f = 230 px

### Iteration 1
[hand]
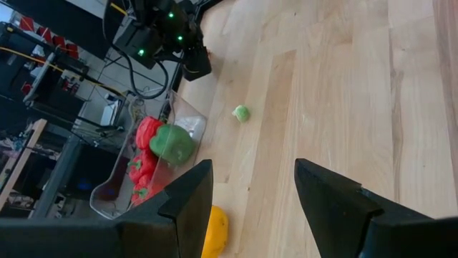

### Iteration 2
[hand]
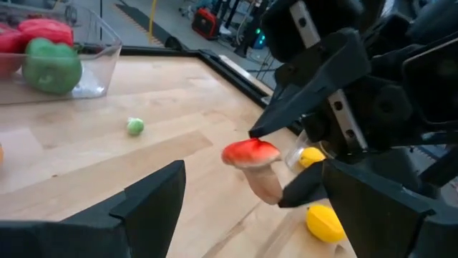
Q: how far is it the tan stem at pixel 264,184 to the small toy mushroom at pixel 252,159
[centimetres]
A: 1.4 centimeters
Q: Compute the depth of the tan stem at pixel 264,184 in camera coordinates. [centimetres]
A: 10.3 centimeters
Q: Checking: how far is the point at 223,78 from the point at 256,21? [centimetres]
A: 386.5 centimeters
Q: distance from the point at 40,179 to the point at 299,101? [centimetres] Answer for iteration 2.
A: 31.1 centimeters
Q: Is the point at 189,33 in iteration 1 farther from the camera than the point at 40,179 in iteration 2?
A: Yes
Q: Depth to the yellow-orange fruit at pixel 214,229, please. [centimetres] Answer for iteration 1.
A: 32.4 centimeters
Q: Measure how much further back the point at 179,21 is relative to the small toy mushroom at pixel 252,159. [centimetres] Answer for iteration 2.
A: 423.6 centimeters
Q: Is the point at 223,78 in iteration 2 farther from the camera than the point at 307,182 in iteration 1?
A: Yes
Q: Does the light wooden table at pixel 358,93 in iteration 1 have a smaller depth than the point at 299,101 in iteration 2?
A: No
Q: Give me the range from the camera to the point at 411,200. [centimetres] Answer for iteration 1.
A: 23.2 centimeters
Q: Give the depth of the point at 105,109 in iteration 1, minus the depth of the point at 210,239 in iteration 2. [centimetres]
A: 278.6 centimeters
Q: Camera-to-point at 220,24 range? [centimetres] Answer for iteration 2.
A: 434.2 centimeters
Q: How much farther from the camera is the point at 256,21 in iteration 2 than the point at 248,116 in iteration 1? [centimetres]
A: 372.8 centimeters
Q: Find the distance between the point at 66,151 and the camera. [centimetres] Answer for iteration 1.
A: 214.1 centimeters
